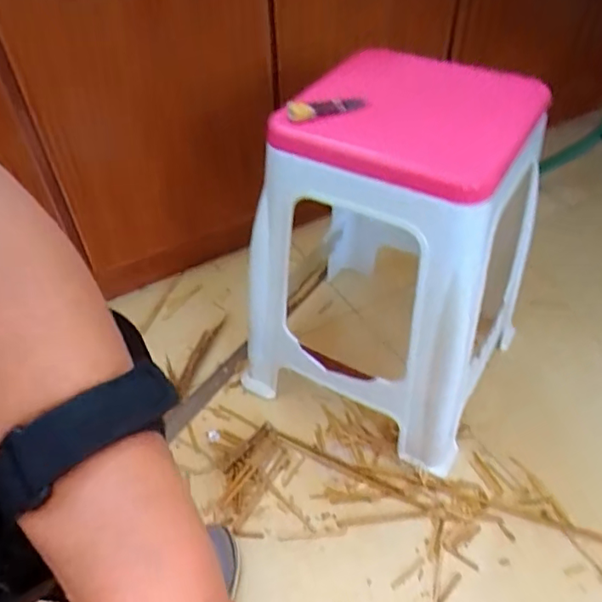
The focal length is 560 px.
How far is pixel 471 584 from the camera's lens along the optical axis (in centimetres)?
69.2

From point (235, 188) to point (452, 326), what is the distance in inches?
31.83

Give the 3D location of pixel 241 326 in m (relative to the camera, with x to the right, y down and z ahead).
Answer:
(-0.103, 0.045, 0.971)

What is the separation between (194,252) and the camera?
39.96 inches

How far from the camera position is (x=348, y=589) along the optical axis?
27.24 inches

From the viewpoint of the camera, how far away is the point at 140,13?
0.744 metres

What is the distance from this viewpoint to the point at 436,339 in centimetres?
67.5

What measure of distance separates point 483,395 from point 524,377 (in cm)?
7.6

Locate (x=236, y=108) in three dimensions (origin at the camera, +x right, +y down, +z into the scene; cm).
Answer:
(-12.7, -38.0, 110.1)

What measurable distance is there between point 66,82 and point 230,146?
40.4 centimetres

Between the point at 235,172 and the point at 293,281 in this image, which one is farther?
the point at 235,172

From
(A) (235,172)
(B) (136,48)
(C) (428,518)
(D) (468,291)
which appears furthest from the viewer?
(A) (235,172)

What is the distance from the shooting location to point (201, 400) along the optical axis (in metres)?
0.870

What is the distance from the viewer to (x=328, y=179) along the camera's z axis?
23.58 inches

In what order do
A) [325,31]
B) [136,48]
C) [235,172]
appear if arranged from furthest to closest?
[235,172]
[325,31]
[136,48]

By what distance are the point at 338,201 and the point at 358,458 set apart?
383 mm

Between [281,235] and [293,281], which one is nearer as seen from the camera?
[281,235]

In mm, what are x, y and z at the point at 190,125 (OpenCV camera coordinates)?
(-220, -348, 1104)

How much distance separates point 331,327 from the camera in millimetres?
962

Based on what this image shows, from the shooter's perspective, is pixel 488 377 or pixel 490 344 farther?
pixel 488 377

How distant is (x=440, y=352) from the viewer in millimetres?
683

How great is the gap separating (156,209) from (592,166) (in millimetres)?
961

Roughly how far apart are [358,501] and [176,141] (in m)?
0.782
